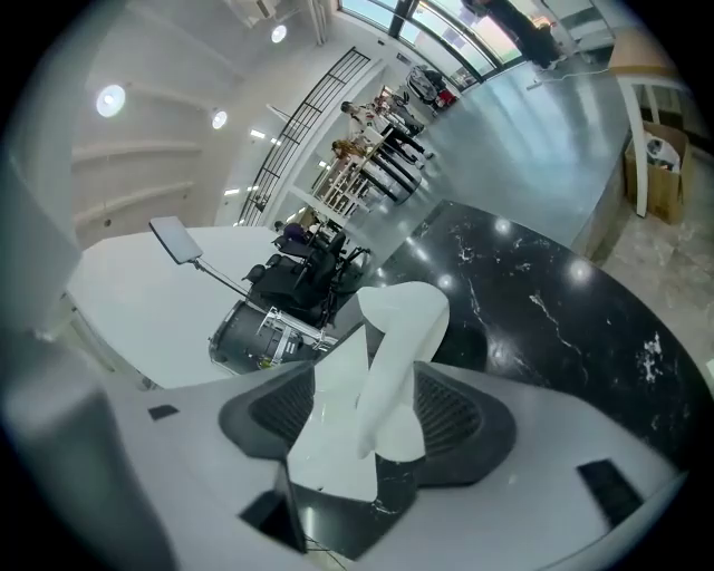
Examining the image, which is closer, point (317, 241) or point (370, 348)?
point (370, 348)

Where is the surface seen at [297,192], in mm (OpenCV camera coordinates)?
(-2053, -2992, 5135)

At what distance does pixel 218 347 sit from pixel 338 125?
6.61 m

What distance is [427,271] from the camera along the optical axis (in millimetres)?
264

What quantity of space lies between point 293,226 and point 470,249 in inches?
136.27

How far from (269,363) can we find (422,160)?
3438mm

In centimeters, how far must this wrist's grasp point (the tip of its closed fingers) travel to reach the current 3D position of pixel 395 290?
7.6

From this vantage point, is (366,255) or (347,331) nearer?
(347,331)

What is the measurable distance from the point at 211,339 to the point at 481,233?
1772 mm

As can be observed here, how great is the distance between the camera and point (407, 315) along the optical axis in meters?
0.14

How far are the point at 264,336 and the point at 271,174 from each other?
18.940 feet

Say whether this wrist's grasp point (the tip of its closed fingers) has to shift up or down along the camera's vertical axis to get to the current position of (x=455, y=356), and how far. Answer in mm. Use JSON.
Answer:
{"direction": "down", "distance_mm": 28}

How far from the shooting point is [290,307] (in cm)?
178.9

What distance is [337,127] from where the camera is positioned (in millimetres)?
4426

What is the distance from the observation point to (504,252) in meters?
0.16

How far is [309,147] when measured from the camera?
4.46 m

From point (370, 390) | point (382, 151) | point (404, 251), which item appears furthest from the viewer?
point (382, 151)

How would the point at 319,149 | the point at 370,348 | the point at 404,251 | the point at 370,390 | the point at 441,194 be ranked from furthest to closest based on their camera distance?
the point at 319,149, the point at 441,194, the point at 404,251, the point at 370,348, the point at 370,390

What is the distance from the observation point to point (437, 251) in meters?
0.27

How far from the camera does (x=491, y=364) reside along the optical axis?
4.75 inches

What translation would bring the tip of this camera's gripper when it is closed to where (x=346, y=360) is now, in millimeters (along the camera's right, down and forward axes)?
(-18, 124, 241)

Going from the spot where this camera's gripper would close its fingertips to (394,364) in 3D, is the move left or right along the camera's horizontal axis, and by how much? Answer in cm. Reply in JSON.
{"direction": "right", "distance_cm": 3.5}

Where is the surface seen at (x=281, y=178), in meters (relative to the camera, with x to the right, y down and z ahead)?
(-2.548, -3.400, 4.838)

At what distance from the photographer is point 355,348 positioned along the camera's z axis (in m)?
0.35

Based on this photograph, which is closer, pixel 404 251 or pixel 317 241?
pixel 404 251

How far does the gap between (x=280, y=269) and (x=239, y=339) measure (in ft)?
3.38

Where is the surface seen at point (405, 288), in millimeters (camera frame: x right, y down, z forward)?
(44, 7, 150)
